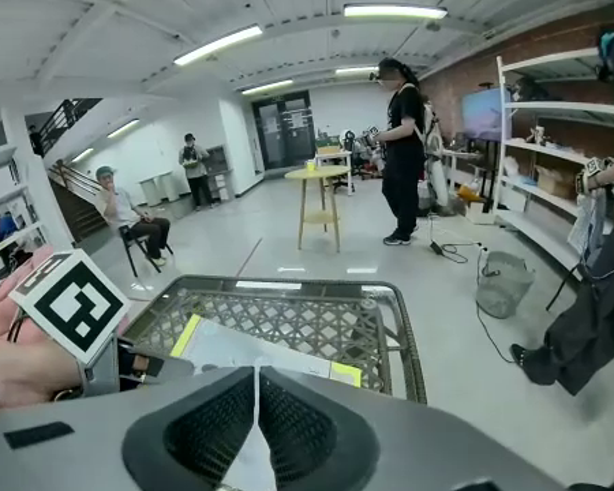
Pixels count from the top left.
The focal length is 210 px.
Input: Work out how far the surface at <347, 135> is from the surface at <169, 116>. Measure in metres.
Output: Estimated: 4.072 metres.
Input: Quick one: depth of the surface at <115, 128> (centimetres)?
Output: Somewhere near 373.5 centimetres.
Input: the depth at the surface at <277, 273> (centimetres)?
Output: Estimated at 174.3 centimetres.
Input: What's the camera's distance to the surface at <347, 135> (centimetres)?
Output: That's 374.6 centimetres.
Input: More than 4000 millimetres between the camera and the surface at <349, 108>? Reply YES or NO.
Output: YES
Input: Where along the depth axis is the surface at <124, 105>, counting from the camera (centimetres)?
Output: Its depth is about 307.7 centimetres.
